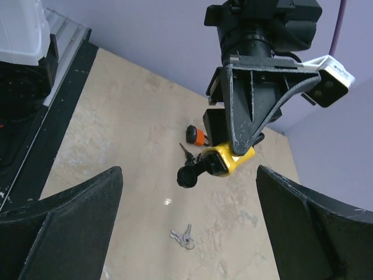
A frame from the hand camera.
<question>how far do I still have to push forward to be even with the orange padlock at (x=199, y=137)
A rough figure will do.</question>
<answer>Approx. 29 cm</answer>
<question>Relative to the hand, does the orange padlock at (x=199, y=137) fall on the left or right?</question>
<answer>Right</answer>
